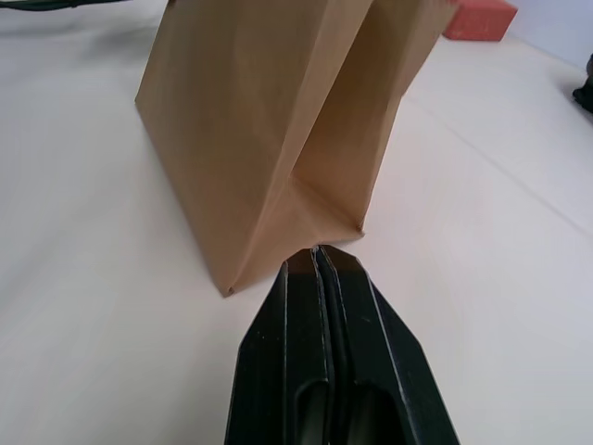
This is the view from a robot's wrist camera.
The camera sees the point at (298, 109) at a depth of 125 millimeters.
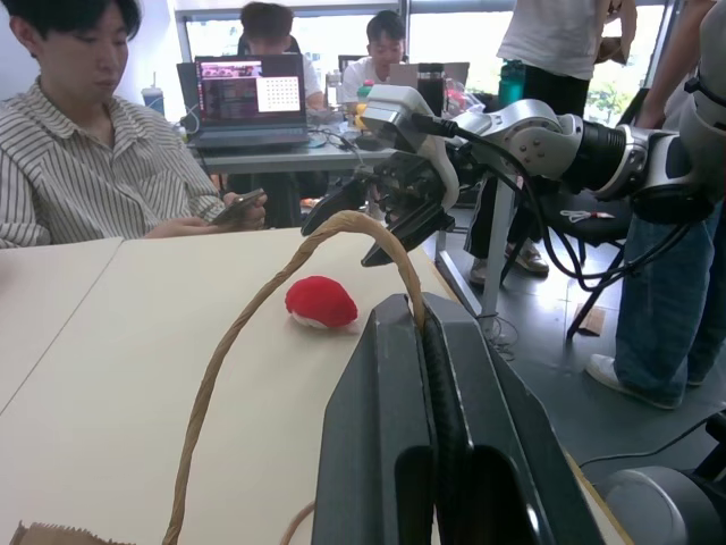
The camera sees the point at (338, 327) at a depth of 408 millimeters.
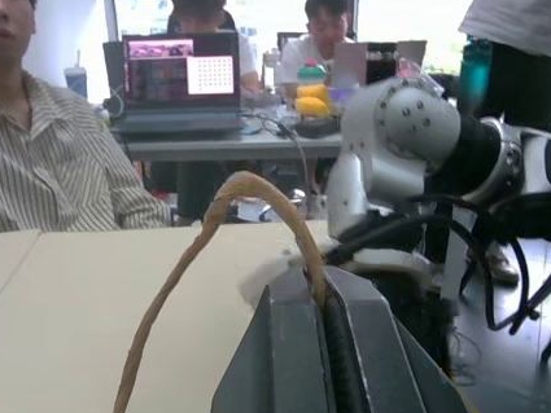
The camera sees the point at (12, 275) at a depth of 525 millimeters.
